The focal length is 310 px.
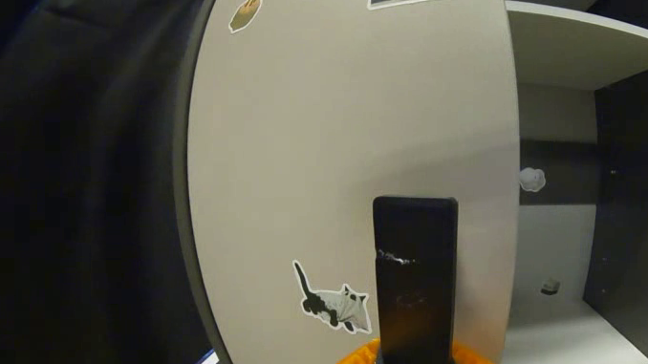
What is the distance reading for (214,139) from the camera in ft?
0.563

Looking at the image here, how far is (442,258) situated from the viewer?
8.4 cm

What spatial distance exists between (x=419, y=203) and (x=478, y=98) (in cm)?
5.9

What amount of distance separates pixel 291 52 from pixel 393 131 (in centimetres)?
7.5

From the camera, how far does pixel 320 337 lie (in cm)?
15.1

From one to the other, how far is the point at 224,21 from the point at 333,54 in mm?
100

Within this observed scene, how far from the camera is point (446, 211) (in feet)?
0.272

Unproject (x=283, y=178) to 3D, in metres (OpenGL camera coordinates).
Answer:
(-0.020, 0.002, -0.150)

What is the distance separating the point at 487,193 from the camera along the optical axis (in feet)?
0.352

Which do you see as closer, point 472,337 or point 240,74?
point 472,337

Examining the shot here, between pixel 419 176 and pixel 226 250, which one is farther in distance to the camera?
pixel 226 250

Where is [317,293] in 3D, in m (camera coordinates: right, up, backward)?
(-0.006, -0.064, -0.148)

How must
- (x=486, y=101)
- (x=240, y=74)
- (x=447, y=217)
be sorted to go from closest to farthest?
(x=447, y=217), (x=486, y=101), (x=240, y=74)

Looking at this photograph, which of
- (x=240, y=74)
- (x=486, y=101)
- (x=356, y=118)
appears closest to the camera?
(x=486, y=101)

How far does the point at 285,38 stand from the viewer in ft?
0.489

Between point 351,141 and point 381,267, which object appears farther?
point 351,141

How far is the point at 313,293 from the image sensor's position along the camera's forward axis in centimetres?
14.9

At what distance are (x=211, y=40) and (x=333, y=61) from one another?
0.102m

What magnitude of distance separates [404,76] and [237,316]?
183 millimetres

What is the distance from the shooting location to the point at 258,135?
0.156 meters

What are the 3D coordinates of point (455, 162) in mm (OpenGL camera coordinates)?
(52, 9, -113)

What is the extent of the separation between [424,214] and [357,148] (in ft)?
0.182

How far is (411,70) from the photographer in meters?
0.119
